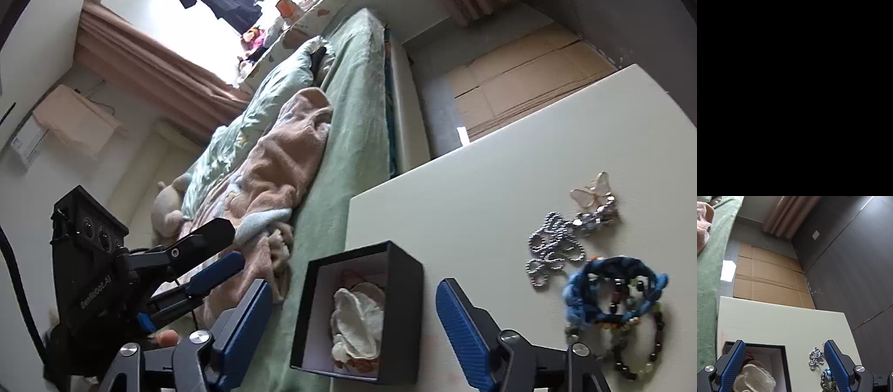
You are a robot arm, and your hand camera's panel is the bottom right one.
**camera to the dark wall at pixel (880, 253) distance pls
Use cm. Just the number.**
72.4

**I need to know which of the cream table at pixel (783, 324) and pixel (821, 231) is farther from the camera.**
pixel (821, 231)

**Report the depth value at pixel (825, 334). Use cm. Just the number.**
38.4

